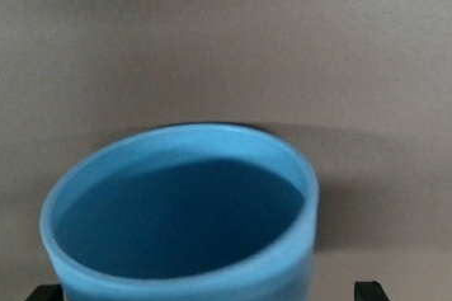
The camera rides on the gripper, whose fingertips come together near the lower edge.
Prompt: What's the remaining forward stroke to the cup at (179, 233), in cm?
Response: 2.4 cm.

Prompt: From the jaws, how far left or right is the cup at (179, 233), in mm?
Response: Left by 13 mm.

